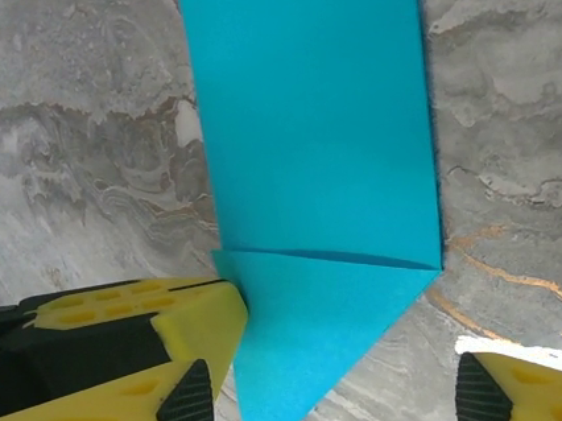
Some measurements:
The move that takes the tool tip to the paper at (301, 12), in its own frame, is 0.8 centimetres to the left, 5.4 centimetres up and 8.1 centimetres forward.
